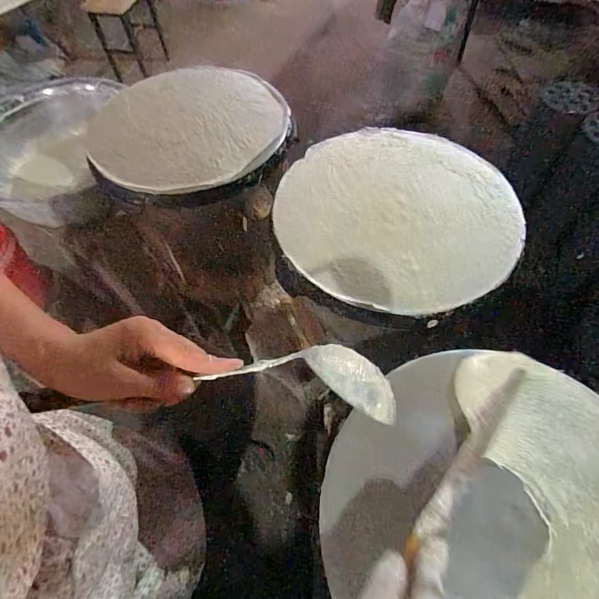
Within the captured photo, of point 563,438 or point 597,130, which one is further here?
point 597,130

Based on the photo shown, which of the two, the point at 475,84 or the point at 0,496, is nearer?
the point at 0,496

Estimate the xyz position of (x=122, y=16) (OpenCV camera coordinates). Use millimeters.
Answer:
(-985, -1577, 2283)

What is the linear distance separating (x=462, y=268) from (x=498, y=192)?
16.7 cm

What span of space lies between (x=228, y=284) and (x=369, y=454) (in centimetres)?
64.6

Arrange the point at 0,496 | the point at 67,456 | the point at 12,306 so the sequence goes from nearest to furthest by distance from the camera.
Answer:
the point at 0,496
the point at 12,306
the point at 67,456

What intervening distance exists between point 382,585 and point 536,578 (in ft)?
0.541

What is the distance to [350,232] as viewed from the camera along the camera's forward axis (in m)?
0.611

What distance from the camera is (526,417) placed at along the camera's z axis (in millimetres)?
471

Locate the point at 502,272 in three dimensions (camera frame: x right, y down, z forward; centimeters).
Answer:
(29.0, -3.9, 58.7)

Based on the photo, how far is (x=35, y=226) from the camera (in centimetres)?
105.7

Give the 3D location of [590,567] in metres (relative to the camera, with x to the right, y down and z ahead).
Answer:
(0.277, 0.255, 0.393)

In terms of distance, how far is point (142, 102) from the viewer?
0.849 m

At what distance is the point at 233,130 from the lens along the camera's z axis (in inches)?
30.60

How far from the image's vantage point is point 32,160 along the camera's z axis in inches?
46.11

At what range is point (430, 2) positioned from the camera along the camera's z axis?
1.797 m

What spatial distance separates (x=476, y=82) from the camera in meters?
2.103

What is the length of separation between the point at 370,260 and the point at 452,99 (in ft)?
6.727

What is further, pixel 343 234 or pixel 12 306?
pixel 343 234

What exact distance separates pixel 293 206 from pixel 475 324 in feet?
1.589

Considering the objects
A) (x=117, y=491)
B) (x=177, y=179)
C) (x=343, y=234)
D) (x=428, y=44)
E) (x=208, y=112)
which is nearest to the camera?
(x=117, y=491)

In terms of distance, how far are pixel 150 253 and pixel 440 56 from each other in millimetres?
1848

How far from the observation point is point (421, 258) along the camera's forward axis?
597mm
